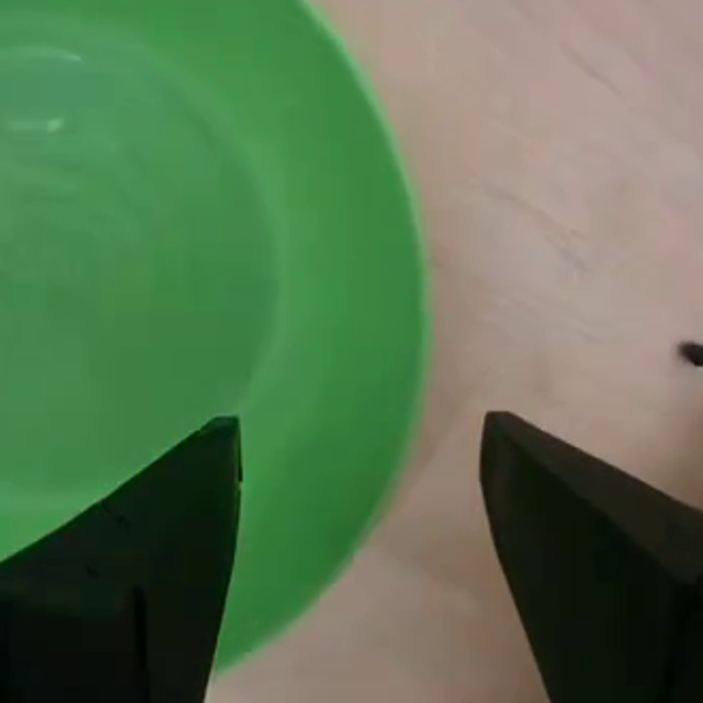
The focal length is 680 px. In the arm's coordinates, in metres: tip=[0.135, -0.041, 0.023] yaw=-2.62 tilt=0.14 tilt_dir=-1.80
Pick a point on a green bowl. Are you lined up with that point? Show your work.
Green bowl: pixel (13, 231)
Where the gripper would land: (332, 388)
Gap right in the picture: about -0.059 m
Gap up in the picture: about 0.030 m
Picture right, in the arm's axes = (cos(yaw), sin(yaw)) = (cos(-2.62), sin(-2.62)) = (-0.867, -0.498)
Picture up, in the arm's axes = (-sin(yaw), cos(yaw)) = (0.498, -0.867)
Move = gap right * picture right + gap up * picture up = -0.059 * (-0.867, -0.498) + 0.030 * (0.498, -0.867) = (0.066, 0.003) m
New position = tip + move = (0.135, -0.041) + (0.066, 0.003) = (0.201, -0.038) m
Length of the move = sqrt(0.066^2 + 0.003^2) = 0.066 m
Lined up (within 0.02 m)? 0.066 >= 0.02, so no
